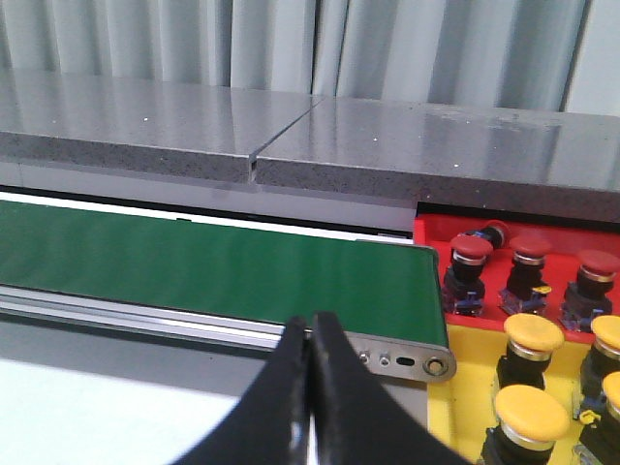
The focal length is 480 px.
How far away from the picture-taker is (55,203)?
70.4 centimetres

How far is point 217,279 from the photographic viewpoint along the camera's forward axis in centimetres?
38.5

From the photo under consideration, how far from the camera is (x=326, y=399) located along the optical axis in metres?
0.080

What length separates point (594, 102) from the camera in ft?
3.616

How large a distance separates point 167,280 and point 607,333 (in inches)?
12.68

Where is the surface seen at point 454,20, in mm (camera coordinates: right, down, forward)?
(348, -472, 1133)

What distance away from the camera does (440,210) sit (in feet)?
2.057

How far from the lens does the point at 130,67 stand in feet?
4.333

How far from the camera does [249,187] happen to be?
2.168 feet

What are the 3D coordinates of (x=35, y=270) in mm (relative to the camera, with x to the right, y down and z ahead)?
(-218, 40, 387)

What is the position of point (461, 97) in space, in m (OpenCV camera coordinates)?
(0.390, -0.313, 1.211)

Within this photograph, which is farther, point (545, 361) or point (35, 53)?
point (35, 53)

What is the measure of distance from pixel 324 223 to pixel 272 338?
0.340 m

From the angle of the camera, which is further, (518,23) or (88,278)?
(518,23)

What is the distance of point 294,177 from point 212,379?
31.8 cm

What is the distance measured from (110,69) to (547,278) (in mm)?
1244

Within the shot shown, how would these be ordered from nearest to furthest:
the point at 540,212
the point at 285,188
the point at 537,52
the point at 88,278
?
the point at 88,278 → the point at 540,212 → the point at 285,188 → the point at 537,52

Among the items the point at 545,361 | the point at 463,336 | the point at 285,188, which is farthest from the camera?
the point at 285,188

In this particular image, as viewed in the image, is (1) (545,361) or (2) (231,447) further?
(1) (545,361)

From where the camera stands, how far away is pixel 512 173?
612 mm

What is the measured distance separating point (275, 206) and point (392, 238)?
16.7cm

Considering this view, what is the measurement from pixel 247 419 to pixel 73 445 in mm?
310

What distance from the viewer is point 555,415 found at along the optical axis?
0.258m
